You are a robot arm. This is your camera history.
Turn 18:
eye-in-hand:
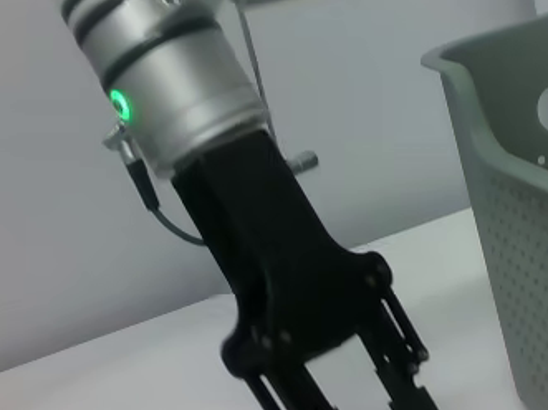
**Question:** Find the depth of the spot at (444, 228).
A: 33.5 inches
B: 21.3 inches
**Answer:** A: 33.5 inches

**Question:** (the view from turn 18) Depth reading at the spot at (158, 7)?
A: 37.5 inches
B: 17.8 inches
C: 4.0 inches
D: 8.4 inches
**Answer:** B: 17.8 inches

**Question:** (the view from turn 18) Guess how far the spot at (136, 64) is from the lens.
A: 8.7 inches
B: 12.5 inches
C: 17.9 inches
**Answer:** C: 17.9 inches

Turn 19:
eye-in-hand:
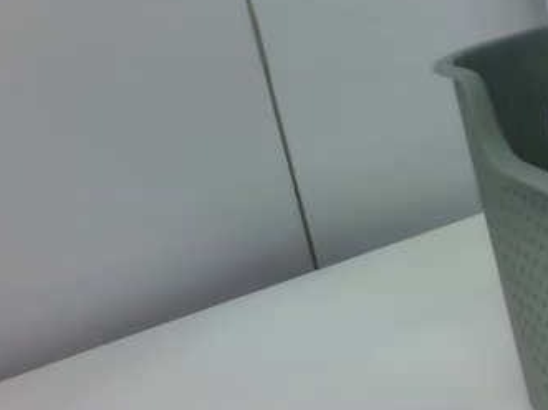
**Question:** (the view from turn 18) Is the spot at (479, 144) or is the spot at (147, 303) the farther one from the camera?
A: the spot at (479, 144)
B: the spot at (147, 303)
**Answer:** B: the spot at (147, 303)

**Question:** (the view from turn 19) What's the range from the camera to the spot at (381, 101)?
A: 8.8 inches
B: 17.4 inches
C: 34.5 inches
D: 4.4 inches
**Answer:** C: 34.5 inches

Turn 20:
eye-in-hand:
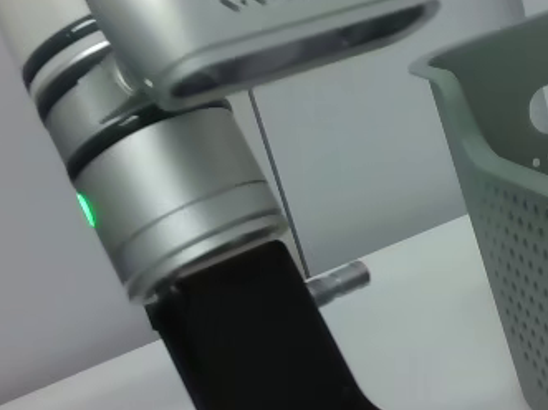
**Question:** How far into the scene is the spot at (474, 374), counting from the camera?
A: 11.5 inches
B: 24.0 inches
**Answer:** B: 24.0 inches

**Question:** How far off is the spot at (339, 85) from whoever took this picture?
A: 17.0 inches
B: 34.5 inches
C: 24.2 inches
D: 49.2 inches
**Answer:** B: 34.5 inches

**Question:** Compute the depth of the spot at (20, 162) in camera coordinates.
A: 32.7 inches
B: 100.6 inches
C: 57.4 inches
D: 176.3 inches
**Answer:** A: 32.7 inches

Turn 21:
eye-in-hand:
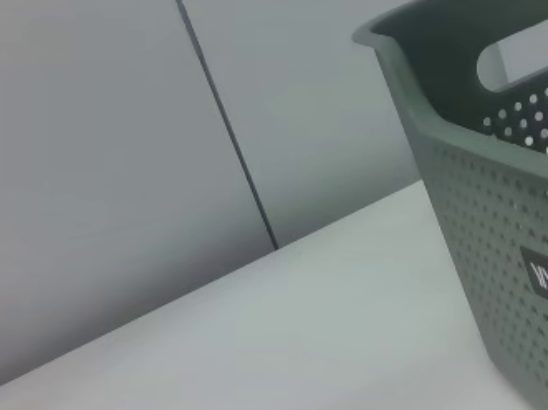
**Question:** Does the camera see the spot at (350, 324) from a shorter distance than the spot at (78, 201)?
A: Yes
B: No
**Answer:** A: Yes

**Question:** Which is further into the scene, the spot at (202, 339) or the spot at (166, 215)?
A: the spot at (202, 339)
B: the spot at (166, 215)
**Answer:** B: the spot at (166, 215)

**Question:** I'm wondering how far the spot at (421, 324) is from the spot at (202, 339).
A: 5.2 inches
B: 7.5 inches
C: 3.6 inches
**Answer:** B: 7.5 inches

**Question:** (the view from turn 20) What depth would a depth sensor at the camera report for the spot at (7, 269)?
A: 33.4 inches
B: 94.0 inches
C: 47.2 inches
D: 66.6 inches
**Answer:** A: 33.4 inches

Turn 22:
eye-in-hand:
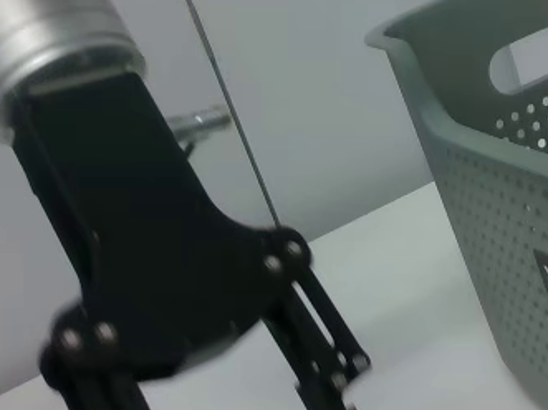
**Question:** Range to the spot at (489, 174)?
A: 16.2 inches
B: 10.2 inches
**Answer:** A: 16.2 inches

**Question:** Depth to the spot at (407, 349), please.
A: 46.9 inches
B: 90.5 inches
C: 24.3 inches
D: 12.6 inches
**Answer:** C: 24.3 inches

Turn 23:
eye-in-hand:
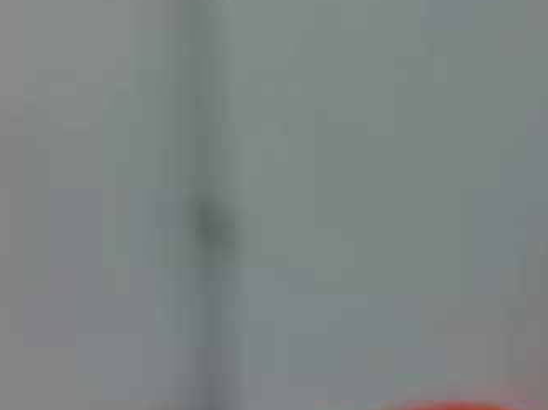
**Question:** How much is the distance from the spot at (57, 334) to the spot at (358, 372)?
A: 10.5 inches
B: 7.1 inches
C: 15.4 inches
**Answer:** A: 10.5 inches

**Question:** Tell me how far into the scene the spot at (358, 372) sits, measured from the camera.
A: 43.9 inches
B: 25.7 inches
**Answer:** B: 25.7 inches

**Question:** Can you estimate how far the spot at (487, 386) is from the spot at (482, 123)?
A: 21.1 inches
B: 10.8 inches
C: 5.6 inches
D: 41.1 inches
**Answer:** C: 5.6 inches

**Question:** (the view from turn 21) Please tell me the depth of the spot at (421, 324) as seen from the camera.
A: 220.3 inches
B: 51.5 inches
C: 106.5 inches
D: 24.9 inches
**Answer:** D: 24.9 inches

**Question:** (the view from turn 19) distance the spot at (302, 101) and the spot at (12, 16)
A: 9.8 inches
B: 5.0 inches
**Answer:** A: 9.8 inches

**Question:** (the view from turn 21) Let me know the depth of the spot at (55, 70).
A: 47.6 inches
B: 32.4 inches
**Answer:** B: 32.4 inches

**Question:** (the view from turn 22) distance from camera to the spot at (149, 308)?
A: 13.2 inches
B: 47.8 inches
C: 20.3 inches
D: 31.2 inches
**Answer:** A: 13.2 inches

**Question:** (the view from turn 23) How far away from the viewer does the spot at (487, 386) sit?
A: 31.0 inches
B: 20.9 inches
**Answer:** B: 20.9 inches

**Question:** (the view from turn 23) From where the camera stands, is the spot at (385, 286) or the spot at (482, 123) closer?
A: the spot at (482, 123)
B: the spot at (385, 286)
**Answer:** A: the spot at (482, 123)

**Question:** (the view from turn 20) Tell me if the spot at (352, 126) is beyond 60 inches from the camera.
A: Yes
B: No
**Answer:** B: No

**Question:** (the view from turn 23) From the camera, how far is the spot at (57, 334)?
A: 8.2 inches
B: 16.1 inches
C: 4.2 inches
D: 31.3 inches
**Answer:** D: 31.3 inches

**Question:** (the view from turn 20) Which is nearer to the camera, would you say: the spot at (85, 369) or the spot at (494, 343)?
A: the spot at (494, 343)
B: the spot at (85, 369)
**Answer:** A: the spot at (494, 343)

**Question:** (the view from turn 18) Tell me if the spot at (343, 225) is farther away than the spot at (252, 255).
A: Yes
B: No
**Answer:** A: Yes

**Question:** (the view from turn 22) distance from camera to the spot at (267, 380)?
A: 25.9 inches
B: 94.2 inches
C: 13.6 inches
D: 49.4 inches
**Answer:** A: 25.9 inches

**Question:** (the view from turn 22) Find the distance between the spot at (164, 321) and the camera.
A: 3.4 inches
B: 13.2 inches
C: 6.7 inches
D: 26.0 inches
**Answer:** B: 13.2 inches

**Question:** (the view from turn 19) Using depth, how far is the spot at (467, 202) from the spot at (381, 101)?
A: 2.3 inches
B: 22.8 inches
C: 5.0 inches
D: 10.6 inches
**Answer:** C: 5.0 inches

